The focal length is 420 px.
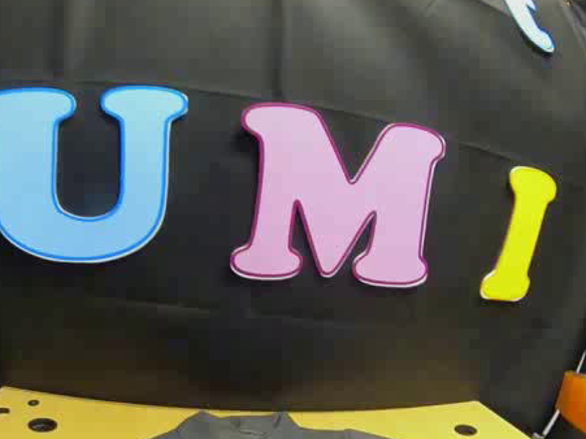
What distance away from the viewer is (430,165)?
0.712 m

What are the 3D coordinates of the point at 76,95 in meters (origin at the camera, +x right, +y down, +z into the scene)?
(-0.311, -0.230, 0.554)

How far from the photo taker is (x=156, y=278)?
24.59 inches

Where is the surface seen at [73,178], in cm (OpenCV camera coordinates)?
(-32.7, -7.9, 56.7)

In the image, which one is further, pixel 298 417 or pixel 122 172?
pixel 298 417

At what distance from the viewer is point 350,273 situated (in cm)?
70.2

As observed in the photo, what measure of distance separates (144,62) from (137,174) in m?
0.204

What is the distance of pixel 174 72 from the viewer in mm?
592

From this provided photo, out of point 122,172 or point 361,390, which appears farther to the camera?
point 361,390

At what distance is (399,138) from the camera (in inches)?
27.21

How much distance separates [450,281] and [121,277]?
0.599 metres

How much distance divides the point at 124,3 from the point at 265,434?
2.722 ft

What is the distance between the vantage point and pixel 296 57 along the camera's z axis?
64.1 centimetres

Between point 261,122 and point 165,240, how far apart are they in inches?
10.15

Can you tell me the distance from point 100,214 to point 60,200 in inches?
2.76

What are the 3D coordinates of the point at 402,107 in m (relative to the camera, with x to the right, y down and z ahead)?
(0.204, -0.218, 0.690)

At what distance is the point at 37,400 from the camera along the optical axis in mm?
591

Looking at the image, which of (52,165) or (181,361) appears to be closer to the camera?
(52,165)

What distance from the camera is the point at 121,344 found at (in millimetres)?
630

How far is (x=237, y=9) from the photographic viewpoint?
60.8 cm

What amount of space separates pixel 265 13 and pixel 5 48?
43.0 centimetres
